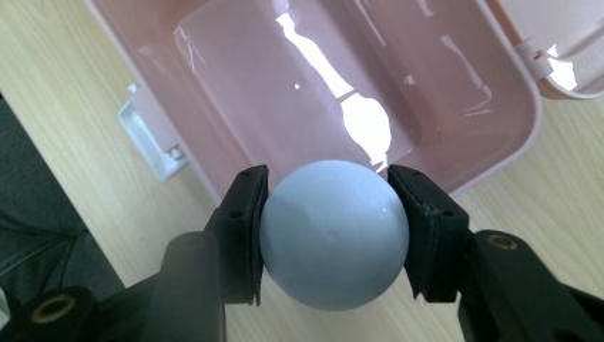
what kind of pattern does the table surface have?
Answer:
light wood grain
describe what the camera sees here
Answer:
A black gripper is holding a pale blue ball by the edge of an open pink plastic box on a light wooden table.
Work out how far the pale blue ball at pixel 332,235 is from the camera's viewpoint. Use m.
Answer:
0.080 meters
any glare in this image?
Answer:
Yes, there are bright white reflections on the shiny plastic inside the box.
The pink box at pixel 342,91 or the spot at pixel 361,217: which one is nearer the camera?
Answer:
the spot at pixel 361,217
